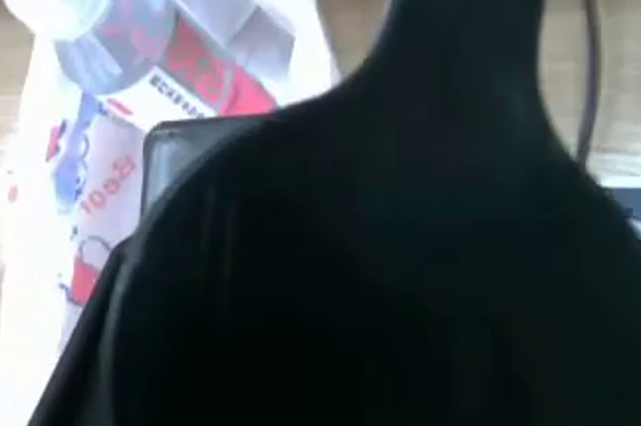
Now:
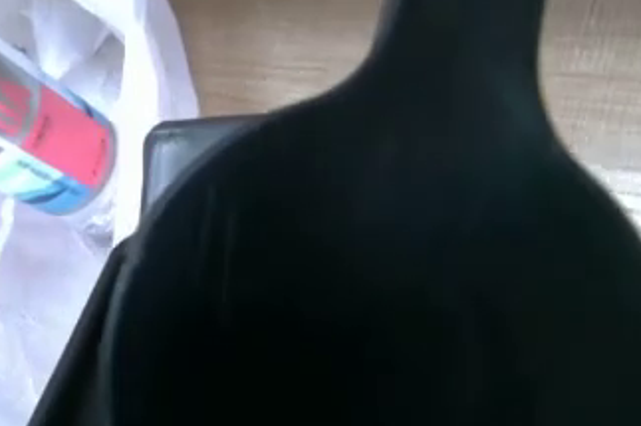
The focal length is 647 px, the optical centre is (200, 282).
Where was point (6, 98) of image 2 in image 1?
[210, 72]
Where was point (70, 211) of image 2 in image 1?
hidden
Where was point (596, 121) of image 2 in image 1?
out of view
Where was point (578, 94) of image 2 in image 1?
out of view
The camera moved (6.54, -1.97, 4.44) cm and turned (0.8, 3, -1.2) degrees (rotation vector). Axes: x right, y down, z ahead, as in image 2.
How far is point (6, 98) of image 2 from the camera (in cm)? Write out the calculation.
Same point in image 1: (210, 72)
Lens distortion: small
Without the rotation = (210, 72) rotated by (-0.8, -3, 1.2) degrees = (180, 82)
Disparity in x = 180 - 6 = 174 px
Pixels from centre = 180 - 200 = -20 px
Depth = (focal length * move right - pixels from centre * move ahead) / disparity = (647 * 6.54 - (-20) * 4.44) / 174 = (4231.38 - (-88.8)) / 174 = 4320.18 / 174 = 24.8 cm
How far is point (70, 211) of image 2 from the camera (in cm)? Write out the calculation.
Same point in image 1: hidden, so can't triangulate
Depth by eye ~ 30.9 cm
